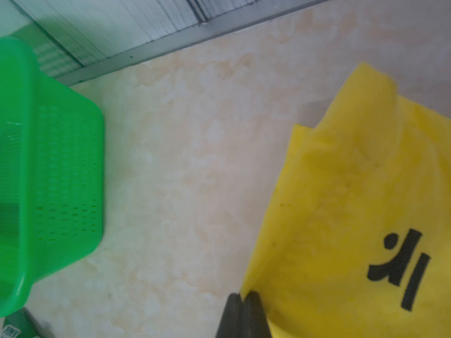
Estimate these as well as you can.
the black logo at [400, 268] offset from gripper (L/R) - right by 10.0 cm
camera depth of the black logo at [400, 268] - 14.2 cm
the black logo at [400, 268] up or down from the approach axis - down
